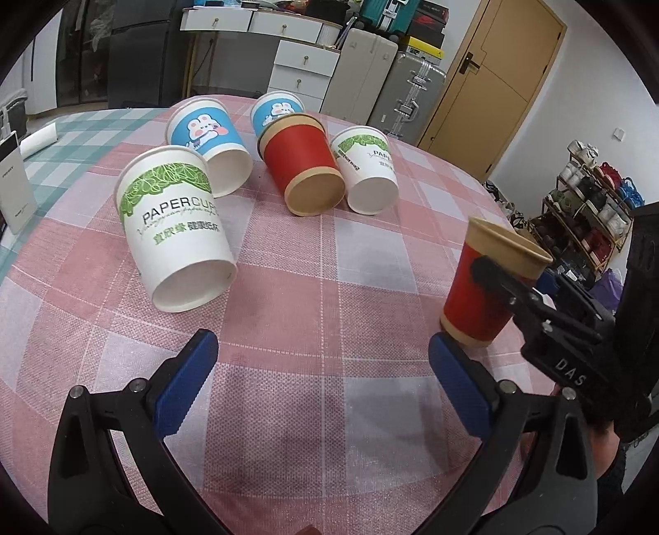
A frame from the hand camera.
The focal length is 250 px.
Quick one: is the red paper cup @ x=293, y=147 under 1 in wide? No
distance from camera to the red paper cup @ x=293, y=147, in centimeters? Approximately 20.6 cm
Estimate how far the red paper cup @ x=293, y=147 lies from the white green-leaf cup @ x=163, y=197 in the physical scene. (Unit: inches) Approximately 5.1 in
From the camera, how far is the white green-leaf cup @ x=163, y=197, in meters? Approximately 0.113 m
